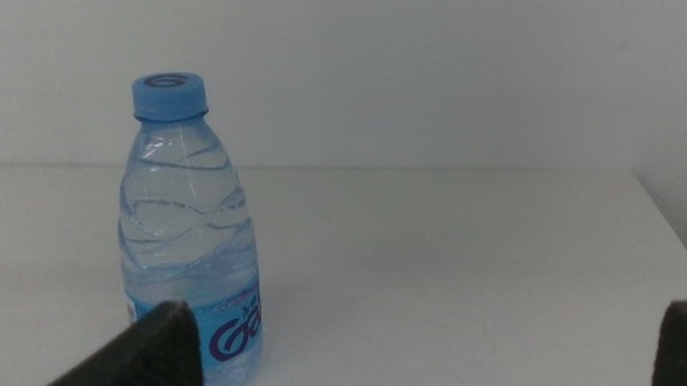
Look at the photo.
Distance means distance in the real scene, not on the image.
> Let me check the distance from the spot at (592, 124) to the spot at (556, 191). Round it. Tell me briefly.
7 cm
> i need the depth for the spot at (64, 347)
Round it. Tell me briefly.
Approximately 43 cm.
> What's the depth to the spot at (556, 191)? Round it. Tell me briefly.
It's about 61 cm away.
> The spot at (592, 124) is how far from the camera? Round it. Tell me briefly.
That's 62 cm.
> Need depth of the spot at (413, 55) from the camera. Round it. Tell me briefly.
The depth is 60 cm.
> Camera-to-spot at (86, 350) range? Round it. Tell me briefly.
The spot at (86, 350) sits about 43 cm away.
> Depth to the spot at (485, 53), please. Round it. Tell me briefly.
Around 60 cm.
